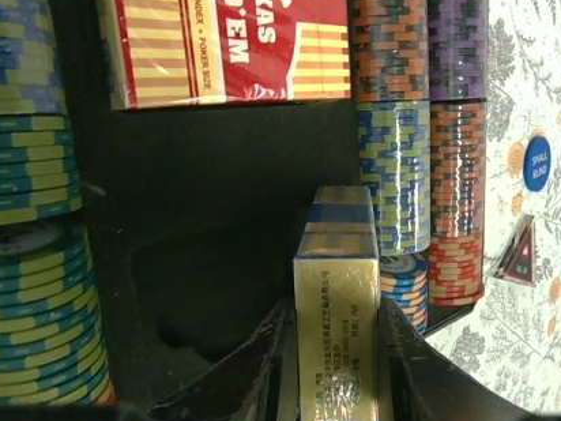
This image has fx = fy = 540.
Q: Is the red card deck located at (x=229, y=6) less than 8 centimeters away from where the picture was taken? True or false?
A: false
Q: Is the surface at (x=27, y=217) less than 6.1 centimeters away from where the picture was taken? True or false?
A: false
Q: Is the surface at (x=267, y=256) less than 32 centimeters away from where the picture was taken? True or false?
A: true
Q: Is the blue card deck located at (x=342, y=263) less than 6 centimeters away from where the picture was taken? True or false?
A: false
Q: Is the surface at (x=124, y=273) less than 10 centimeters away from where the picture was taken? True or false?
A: false
